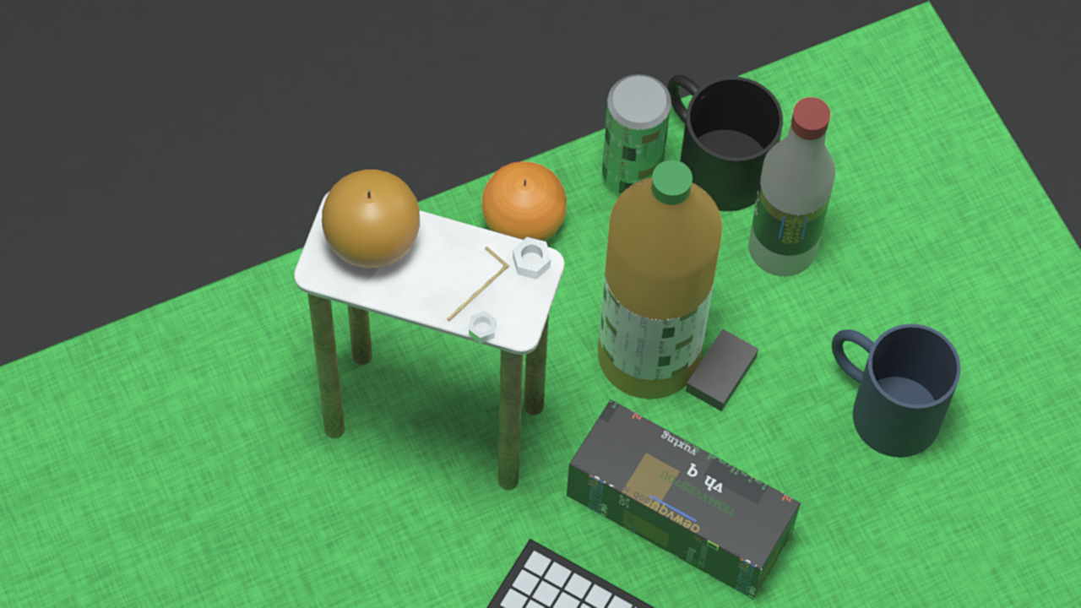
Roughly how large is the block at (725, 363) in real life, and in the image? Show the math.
Actual span ≈ 6.4 cm
Opposite edges: (702, 400), (741, 339)
Span in pixels = √((741 - 702)² + (400 - 339)²) = 72 px
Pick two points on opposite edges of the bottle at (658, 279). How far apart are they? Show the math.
Actual span ≈ 8.6 cm
Opposite edges: (605, 274), (713, 285)
Span in pixels = √((713 - 605)² + (285 - 274)²) = 109 px
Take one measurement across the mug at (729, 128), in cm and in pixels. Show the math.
Actual span ≈ 11.8 cm
Opposite edges: (720, 77), (744, 209)
Span in pixels = √((744 - 720)² + (209 - 77)²) = 134 px
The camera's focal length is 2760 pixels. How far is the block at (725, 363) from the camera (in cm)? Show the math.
Distance from the camera = focal length · actual span / span in pixels = 2760 · 6.4 / 72 = 245.3 cm
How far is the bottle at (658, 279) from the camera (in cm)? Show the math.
Distance from the camera = focal length · actual span / span in pixels = 2760 · 8.6 / 109 = 217.8 cm
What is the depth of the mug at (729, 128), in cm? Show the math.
Distance from the camera = focal length · actual span / span in pixels = 2760 · 11.8 / 134 = 243.0 cm
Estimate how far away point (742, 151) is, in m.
2.44
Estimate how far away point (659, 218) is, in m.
2.10
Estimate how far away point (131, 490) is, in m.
2.29
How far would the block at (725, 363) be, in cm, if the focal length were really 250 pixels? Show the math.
Distance from the camera = focal length · actual span / span in pixels = 250 · 6.4 / 72 = 22.2 cm
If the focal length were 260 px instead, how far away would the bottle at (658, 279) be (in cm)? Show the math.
Distance from the camera = focal length · actual span / span in pixels = 260 · 8.6 / 109 = 20.5 cm
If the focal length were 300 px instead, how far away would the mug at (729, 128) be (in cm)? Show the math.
Distance from the camera = focal length · actual span / span in pixels = 300 · 11.8 / 134 = 26.4 cm
